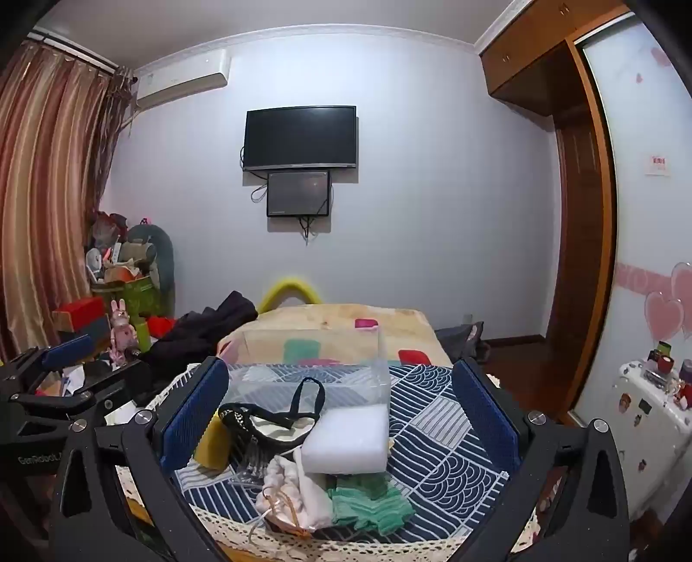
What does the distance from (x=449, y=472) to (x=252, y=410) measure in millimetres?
238

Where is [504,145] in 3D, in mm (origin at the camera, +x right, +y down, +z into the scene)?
(1246, -1075, 1519)

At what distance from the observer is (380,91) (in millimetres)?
1444

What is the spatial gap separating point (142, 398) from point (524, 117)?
286.9 centimetres

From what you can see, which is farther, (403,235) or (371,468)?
(403,235)

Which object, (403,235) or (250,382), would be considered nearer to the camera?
(250,382)

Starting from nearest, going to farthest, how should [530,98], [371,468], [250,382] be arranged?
1. [371,468]
2. [250,382]
3. [530,98]

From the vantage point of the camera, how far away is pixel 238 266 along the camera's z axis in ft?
5.622

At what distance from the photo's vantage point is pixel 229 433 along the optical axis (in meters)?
0.266

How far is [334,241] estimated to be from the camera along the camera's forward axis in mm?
1687

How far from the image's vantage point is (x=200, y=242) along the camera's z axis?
65.70 inches

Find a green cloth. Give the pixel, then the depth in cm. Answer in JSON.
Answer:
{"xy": [372, 503], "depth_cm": 19.1}

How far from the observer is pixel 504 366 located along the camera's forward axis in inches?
63.06

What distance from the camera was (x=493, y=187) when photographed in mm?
1599

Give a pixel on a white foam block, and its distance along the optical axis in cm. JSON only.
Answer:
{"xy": [348, 438], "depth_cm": 22.3}

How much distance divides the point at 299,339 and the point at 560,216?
2.287 m

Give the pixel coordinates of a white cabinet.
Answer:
(648,415)

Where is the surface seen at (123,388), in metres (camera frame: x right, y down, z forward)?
(-0.109, 0.051, 0.095)

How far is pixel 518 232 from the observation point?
167.3 cm

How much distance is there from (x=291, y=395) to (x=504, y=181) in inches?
80.04
